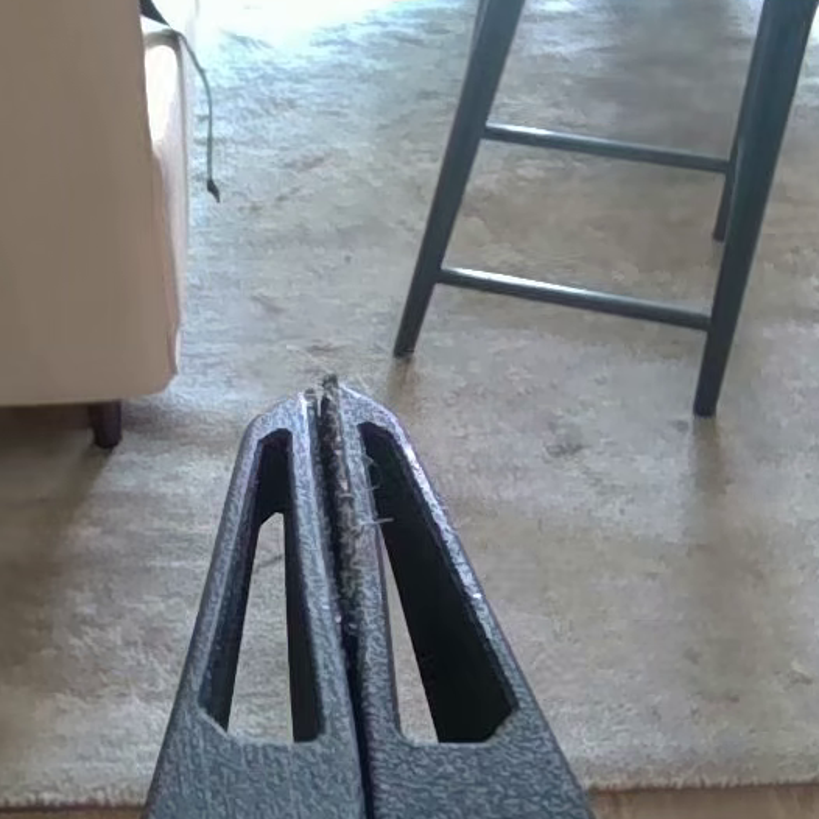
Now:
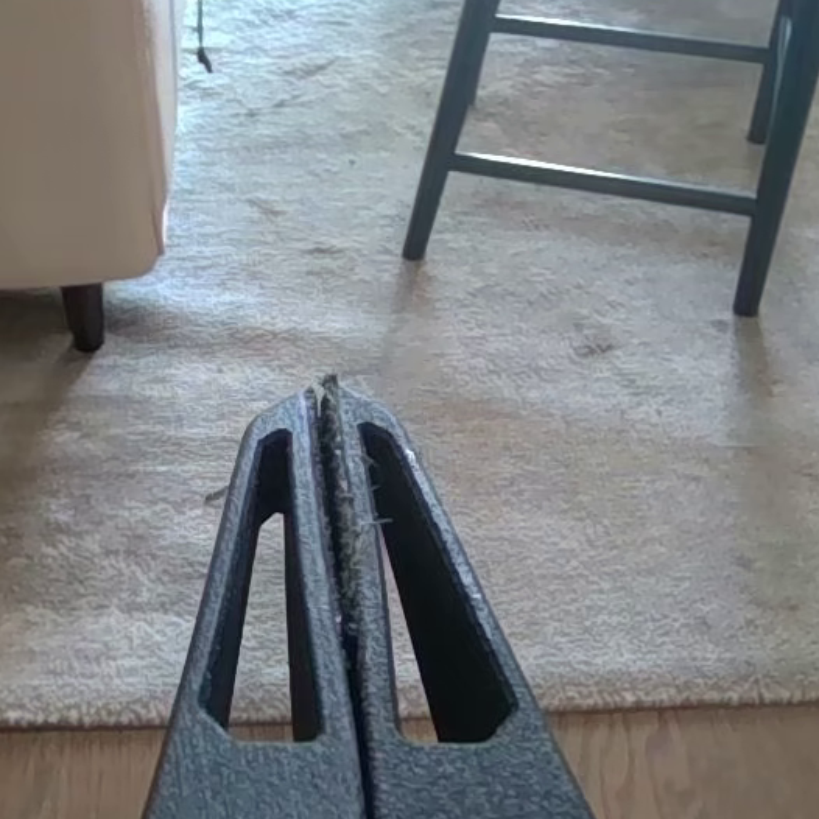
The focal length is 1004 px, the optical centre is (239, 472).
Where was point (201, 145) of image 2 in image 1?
[209, 239]
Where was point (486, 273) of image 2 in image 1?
[469, 372]
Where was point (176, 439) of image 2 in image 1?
[188, 536]
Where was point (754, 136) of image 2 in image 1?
[718, 237]
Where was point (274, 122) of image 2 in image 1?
[276, 216]
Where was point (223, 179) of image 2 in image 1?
[229, 275]
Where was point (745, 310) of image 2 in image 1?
[703, 410]
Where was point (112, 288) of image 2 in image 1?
[129, 395]
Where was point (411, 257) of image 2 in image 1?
[401, 356]
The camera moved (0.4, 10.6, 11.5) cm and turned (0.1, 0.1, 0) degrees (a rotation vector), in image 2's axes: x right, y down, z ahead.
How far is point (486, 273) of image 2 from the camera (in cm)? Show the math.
In image 1: (469, 372)
Lens distortion: small
With the camera's turn undone = (469, 372) rotated by (-0.1, -0.1, 0) degrees = (467, 374)
Disparity in y = 374 - 273 = 101 px
Pixels from centre = 374 - 472 = -98 px
Depth = (focal length * move down - pixels from centre * move ahead) / disparity = (1004 * 10.6 - (-98) * 11.5) / 101 = (10642.4 - (-1127)) / 101 = 11769.4 / 101 = 116.5 cm
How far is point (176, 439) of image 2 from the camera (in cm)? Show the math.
In image 1: (188, 536)
Lens distortion: small
With the camera's turn undone = (188, 536) rotated by (-0.1, -0.1, 0) degrees = (186, 538)
Disparity in y = 538 - 439 = 99 px
Pixels from centre = 538 - 472 = 66 px
Depth = (focal length * move down - pixels from centre * move ahead) / disparity = (1004 * 10.6 - 66 * 11.5) / 99 = (10642.4 - 759) / 99 = 9883.4 / 99 = 99.8 cm
